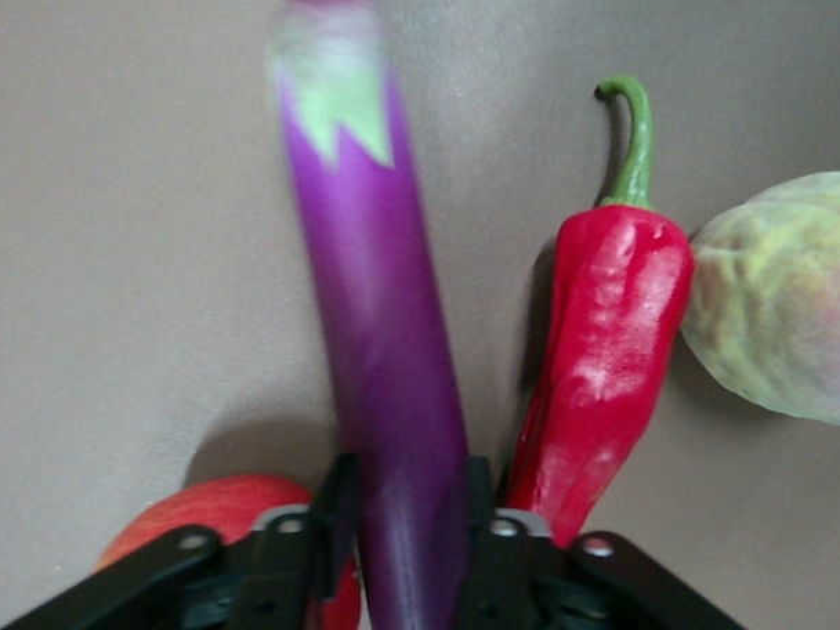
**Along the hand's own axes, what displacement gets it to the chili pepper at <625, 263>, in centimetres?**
6.3 cm right, 7.5 cm up and 0.3 cm back

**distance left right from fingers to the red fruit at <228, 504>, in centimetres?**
4.8 cm left

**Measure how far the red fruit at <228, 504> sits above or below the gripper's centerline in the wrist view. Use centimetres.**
1.0 cm up

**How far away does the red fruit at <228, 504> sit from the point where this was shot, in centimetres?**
14.4 cm

